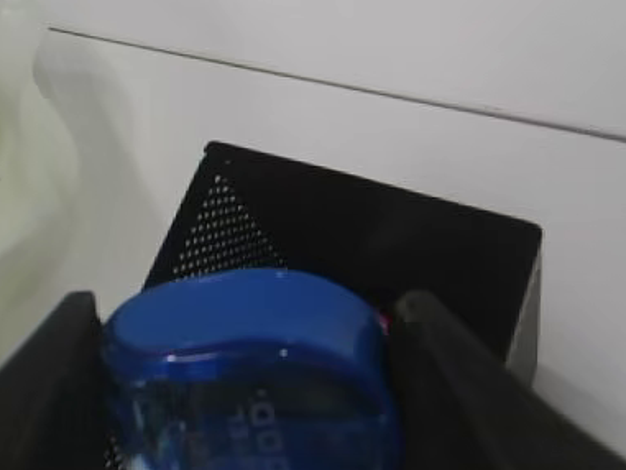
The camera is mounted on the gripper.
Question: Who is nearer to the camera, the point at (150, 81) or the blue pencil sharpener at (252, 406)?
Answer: the blue pencil sharpener at (252, 406)

